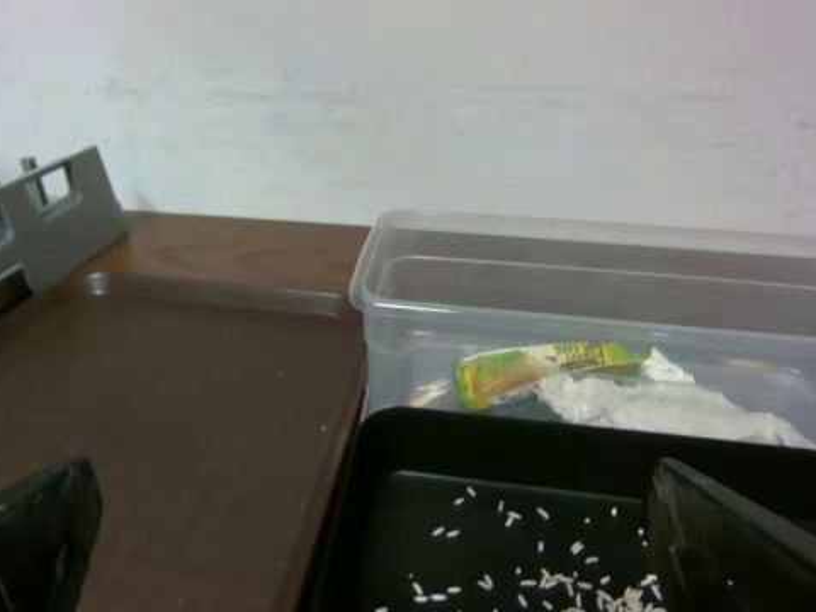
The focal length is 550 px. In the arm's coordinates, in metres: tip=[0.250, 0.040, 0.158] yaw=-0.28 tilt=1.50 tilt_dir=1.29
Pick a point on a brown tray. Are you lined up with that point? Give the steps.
Brown tray: pixel (189, 381)
Going straight down, the gripper lands: below the picture
Gap right in the picture ~ -0.132 m
Gap up in the picture ~ 0.248 m
Picture right, in the arm's axes = (cos(yaw), sin(yaw)) = (cos(-0.28), sin(-0.28)) = (0.961, -0.276)
Picture up, in the arm's axes = (-sin(yaw), cos(yaw)) = (0.276, 0.961)
Move = gap right * picture right + gap up * picture up = -0.132 * (0.961, -0.276) + 0.248 * (0.276, 0.961) = (-0.058, 0.275) m
Goal = tip + move = (0.250, 0.040) + (-0.058, 0.275) = (0.192, 0.315) m
Length of the move = sqrt((-0.058)**2 + 0.275**2) = 0.281 m
Lined up (within 0.02 m)? 0.281 >= 0.02, so no
